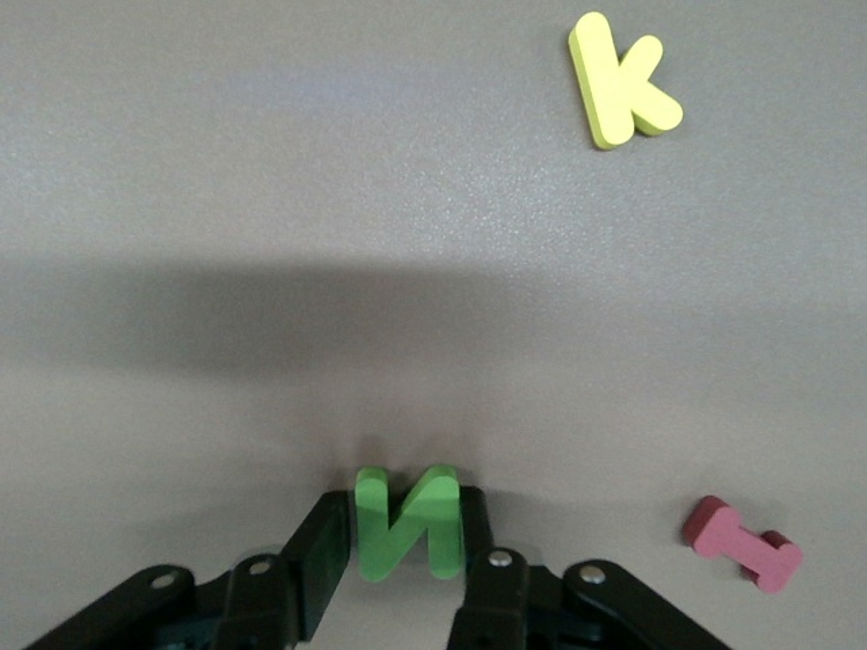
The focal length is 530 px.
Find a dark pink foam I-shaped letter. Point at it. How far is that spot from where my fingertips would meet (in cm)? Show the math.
Where the fingertips would meet: pixel (401, 517), depth ≈ 16.4 cm
Dark pink foam I-shaped letter: pixel (743, 542), depth ≈ 15.1 cm
Forward = object depth − fingertip depth = 15.1 − 16.4 = -1.3 cm
Right of the fingertips ≈ 10.0 cm
Down from the fingertips ≈ 0.3 cm
Distance = √(forward² + right² + down²) = √((-1.3)² + 10.0² + 0.3²) = 10.1 cm
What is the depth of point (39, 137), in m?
0.14
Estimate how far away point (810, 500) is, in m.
0.16
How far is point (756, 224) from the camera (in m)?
0.15
